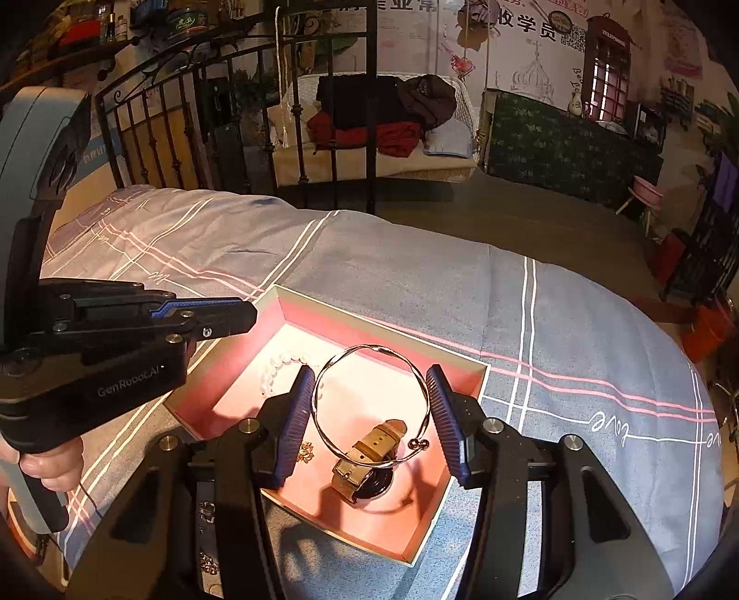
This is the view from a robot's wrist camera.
Q1. From where this photo was taken, how far away is the spot at pixel (398, 168)? Use a full sentence.
A1. The distance between the camera and the spot at pixel (398, 168) comes out to 1234 mm.

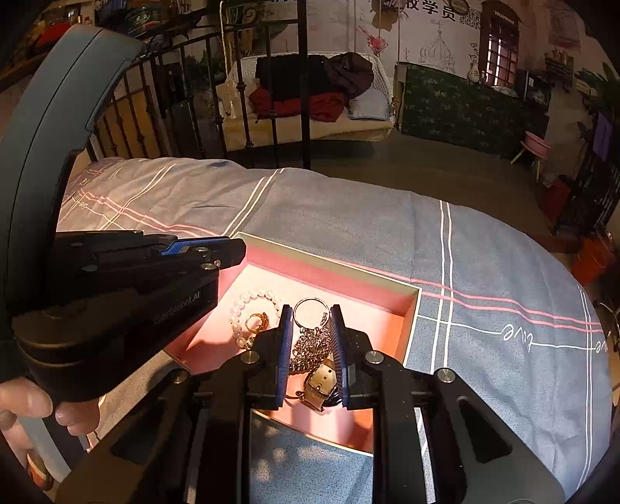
Q2. From where this photo was taken, how far away is the spot at pixel (249, 259)? Use a full sentence.
A2. The distance between the camera and the spot at pixel (249, 259) comes out to 282 mm.

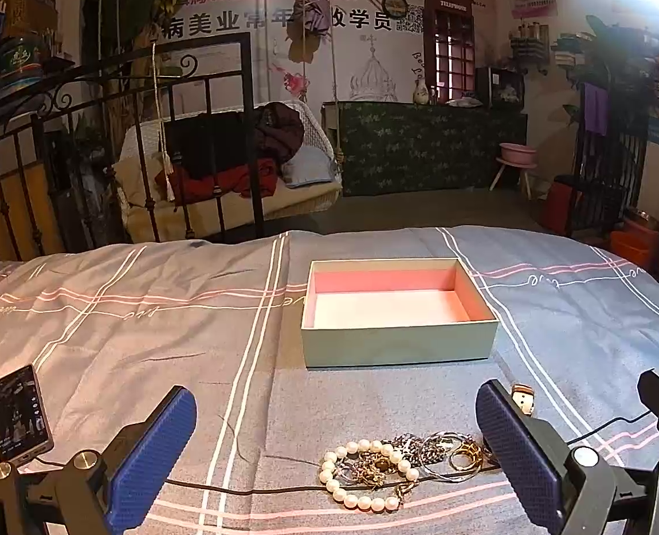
Q3. From where this photo was taken, how far away is the spot at pixel (489, 370)? Use a full sentence.
A3. The distance between the camera and the spot at pixel (489, 370) comes out to 324 mm.

